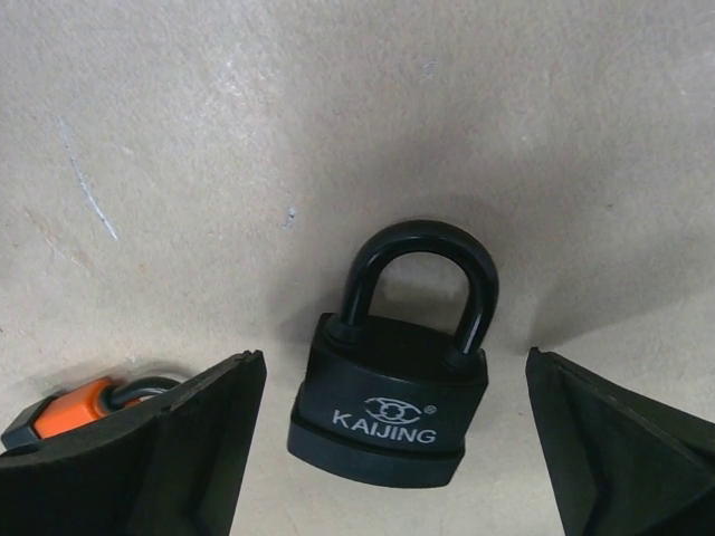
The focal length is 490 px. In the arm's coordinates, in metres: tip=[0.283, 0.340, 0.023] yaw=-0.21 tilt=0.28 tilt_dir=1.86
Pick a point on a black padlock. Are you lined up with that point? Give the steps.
Black padlock: at (391, 391)
Going straight down, the gripper lands at: (395, 360)
Offset right in the picture ≈ 0.001 m
Offset up in the picture ≈ 0.001 m
Picture right, in the arm's axes = (cos(yaw), sin(yaw)) = (cos(-0.21), sin(-0.21)) = (0.978, -0.208)
Picture up, in the arm's axes = (-sin(yaw), cos(yaw)) = (0.208, 0.978)
Move = offset right × picture right + offset up × picture up = 0.001 × (0.978, -0.208) + 0.001 × (0.208, 0.978) = (0.001, 0.001) m
Goal = tip + move = (0.283, 0.340) + (0.001, 0.001) = (0.284, 0.341) m
Length of the move = √(0.001² + 0.001²) = 0.001 m
Lined up (within 0.02 m)? 0.001 < 0.02, so yes
